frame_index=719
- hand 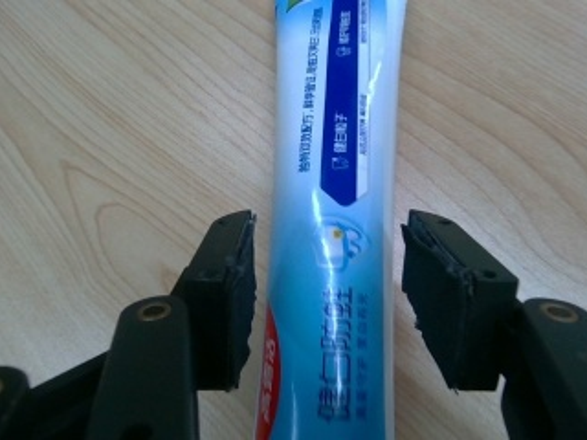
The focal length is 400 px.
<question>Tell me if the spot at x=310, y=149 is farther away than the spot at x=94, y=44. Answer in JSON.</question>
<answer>{"result": false}</answer>
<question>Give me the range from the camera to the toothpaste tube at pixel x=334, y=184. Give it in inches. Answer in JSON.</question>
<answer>{"result_in": 4.7}</answer>
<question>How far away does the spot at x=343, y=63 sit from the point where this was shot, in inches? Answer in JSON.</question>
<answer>{"result_in": 5.4}</answer>
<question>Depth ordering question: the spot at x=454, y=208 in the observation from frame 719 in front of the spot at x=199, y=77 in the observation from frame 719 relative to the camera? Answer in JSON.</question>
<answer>{"result": true}</answer>
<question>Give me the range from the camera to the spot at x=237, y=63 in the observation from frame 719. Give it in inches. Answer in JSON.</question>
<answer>{"result_in": 7.1}</answer>
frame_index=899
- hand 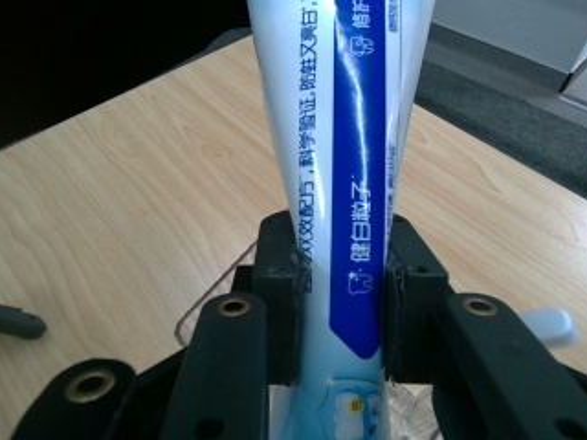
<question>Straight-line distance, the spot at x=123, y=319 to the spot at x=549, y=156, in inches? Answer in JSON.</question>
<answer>{"result_in": 51.7}</answer>
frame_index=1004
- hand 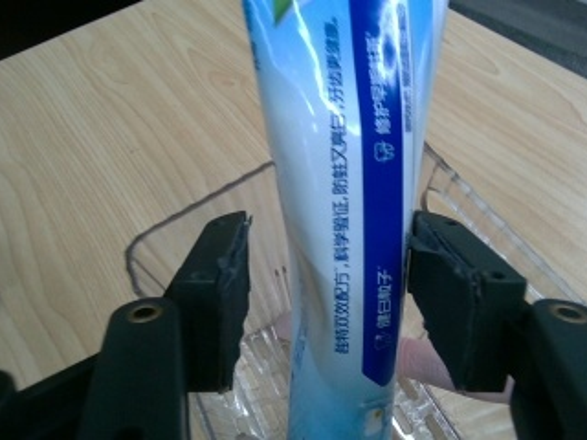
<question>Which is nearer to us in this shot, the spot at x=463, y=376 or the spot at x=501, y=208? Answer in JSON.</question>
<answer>{"result": "spot at x=463, y=376"}</answer>
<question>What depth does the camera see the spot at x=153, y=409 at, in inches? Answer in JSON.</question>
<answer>{"result_in": 2.0}</answer>
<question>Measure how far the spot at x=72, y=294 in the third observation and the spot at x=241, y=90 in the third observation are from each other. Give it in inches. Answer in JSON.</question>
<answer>{"result_in": 7.2}</answer>
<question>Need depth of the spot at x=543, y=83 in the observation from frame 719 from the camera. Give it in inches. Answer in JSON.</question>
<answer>{"result_in": 6.0}</answer>
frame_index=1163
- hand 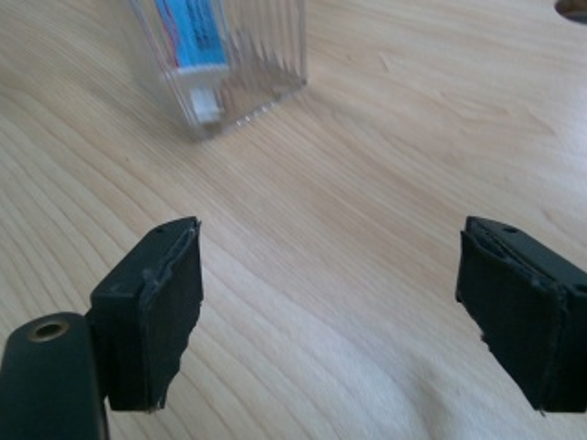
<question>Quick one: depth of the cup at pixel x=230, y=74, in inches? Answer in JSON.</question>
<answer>{"result_in": 8.2}</answer>
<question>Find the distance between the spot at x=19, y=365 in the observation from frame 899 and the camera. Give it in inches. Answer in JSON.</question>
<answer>{"result_in": 11.0}</answer>
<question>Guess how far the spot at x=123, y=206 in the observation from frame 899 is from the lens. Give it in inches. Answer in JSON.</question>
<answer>{"result_in": 14.2}</answer>
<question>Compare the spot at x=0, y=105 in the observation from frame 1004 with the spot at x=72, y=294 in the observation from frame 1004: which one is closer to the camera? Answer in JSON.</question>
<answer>{"result": "spot at x=72, y=294 in the observation from frame 1004"}</answer>
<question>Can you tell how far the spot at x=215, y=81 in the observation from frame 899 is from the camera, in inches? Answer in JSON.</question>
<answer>{"result_in": 18.7}</answer>
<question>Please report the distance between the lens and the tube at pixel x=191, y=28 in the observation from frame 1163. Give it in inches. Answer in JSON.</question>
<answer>{"result_in": 7.2}</answer>
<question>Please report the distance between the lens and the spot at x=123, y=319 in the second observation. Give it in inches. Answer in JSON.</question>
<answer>{"result_in": 11.6}</answer>
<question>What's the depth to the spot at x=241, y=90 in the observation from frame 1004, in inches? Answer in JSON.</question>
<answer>{"result_in": 12.1}</answer>
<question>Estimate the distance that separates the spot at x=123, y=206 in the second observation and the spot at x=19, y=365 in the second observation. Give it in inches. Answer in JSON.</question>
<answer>{"result_in": 5.8}</answer>
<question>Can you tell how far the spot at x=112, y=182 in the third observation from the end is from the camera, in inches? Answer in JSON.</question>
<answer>{"result_in": 15.0}</answer>
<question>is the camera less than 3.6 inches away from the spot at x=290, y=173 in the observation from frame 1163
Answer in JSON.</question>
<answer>{"result": false}</answer>
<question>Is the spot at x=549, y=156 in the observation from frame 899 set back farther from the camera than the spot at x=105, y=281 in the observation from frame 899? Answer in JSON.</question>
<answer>{"result": true}</answer>
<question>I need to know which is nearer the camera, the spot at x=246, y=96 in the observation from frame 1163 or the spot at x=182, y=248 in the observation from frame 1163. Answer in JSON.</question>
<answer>{"result": "spot at x=182, y=248 in the observation from frame 1163"}</answer>
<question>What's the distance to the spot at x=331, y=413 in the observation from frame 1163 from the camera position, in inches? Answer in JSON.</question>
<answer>{"result_in": 5.3}</answer>
